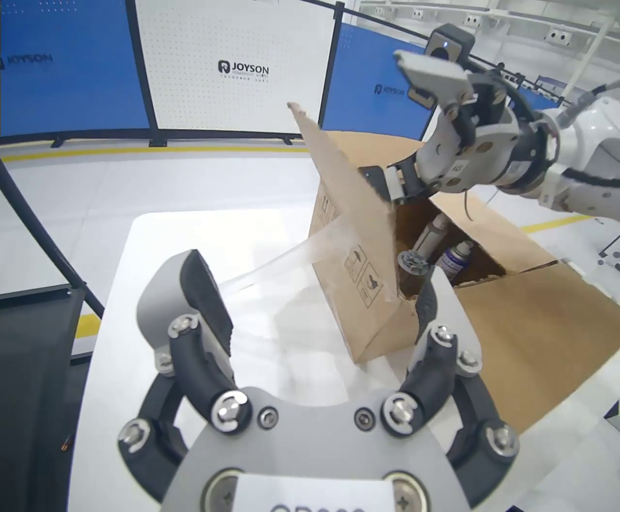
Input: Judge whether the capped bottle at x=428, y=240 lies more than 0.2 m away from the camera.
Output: Yep.
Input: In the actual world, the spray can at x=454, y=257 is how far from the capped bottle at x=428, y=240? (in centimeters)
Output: Roughly 7.0 cm.
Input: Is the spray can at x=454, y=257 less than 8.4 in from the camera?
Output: Nope.
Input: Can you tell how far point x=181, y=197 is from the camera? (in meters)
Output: Roughly 1.461 m.
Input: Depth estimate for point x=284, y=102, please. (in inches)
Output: Roughly 81.1 in.
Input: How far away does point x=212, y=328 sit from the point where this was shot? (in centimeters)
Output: Roughly 9.0 cm.
